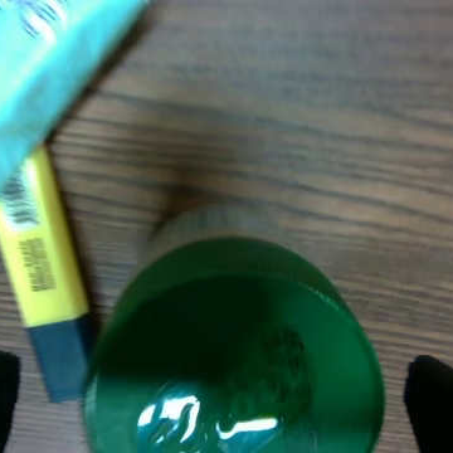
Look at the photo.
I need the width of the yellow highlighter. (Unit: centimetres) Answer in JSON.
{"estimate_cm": 2.4}
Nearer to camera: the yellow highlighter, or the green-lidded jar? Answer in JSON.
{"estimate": "green-lidded jar"}
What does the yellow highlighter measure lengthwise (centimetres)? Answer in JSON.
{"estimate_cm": 8.8}
